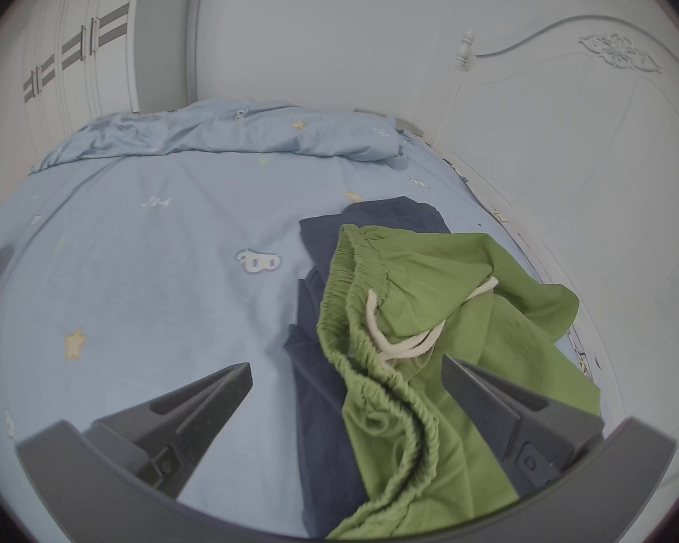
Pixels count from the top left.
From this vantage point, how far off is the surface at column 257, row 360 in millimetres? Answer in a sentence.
By my estimate, the surface at column 257, row 360 is 160 mm from the camera.
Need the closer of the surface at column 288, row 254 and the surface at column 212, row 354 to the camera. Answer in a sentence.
Between the surface at column 212, row 354 and the surface at column 288, row 254, the nearer to the camera turns out to be the surface at column 212, row 354.
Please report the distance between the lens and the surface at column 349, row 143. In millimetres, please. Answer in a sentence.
The surface at column 349, row 143 is at a depth of 446 mm.
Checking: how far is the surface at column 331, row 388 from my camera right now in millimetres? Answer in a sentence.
The picture puts the surface at column 331, row 388 at a depth of 150 mm.
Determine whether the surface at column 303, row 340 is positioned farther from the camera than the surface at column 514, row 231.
Nope
